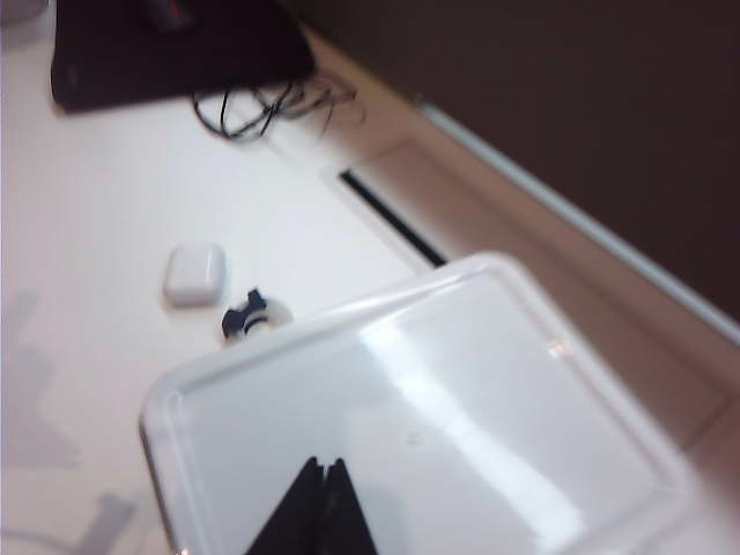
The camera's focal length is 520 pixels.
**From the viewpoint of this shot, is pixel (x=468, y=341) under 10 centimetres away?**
No

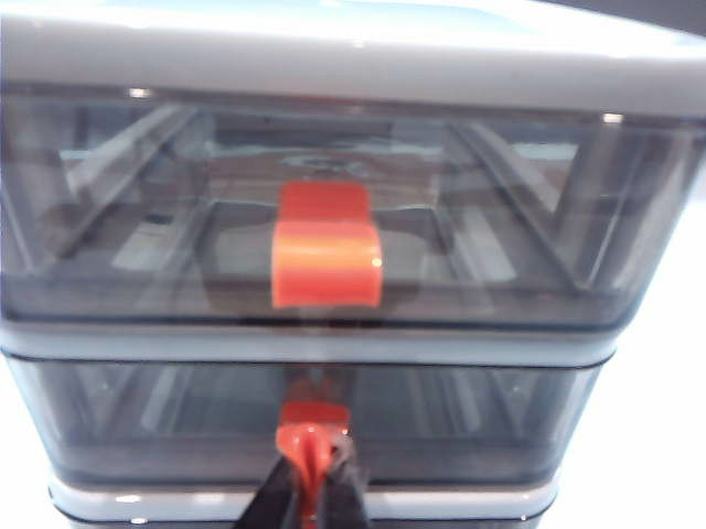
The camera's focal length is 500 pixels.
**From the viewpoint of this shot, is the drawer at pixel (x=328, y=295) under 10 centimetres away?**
Yes

